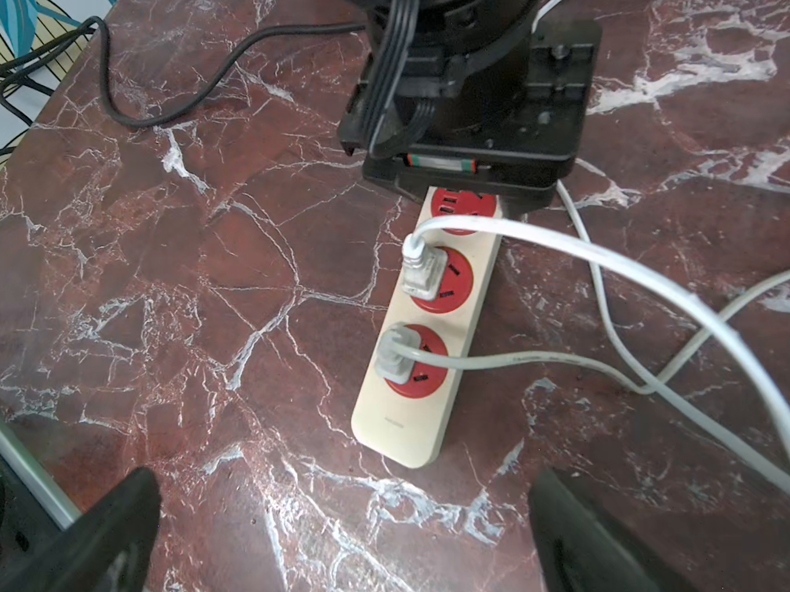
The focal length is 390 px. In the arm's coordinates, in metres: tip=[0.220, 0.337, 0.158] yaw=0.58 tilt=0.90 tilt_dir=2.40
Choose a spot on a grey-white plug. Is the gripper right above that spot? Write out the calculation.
Grey-white plug: at (423, 258)
Where the gripper would land: (413, 464)
Error right in the image ≈ 0.016 m
Error up in the image ≈ 0.091 m
Image right, in the arm's axes = (cos(yaw), sin(yaw)) = (cos(0.58), sin(0.58)) = (0.836, 0.548)
Image up, in the arm's axes = (-sin(yaw), cos(yaw)) = (-0.548, 0.836)
Move = error right × image right + error up × image up = 0.016 × (0.836, 0.548) + 0.091 × (-0.548, 0.836) = (-0.036, 0.085) m
Target = tip + move = (0.220, 0.337) + (-0.036, 0.085) = (0.184, 0.422) m
Length of the move = √((-0.036)² + 0.085²) = 0.092 m
Lined up (within 0.02 m)? 0.092 ≥ 0.02, so no
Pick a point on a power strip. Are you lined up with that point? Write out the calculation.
Power strip: at (400, 416)
Where the gripper would land: (413, 464)
Error right in the image ≈ -0.005 m
Error up in the image ≈ 0.022 m
Image right, in the arm's axes = (cos(yaw), sin(yaw)) = (cos(0.58), sin(0.58)) = (0.836, 0.548)
Image up, in the arm's axes = (-sin(yaw), cos(yaw)) = (-0.548, 0.836)
Move = error right × image right + error up × image up = -0.005 × (0.836, 0.548) + 0.022 × (-0.548, 0.836) = (-0.016, 0.016) m
Target = tip + move = (0.220, 0.337) + (-0.016, 0.016) = (0.204, 0.353) m
Length of the move = √((-0.016)² + 0.016²) = 0.023 m
Lined up (within 0.02 m)? 0.023 ≥ 0.02, so no
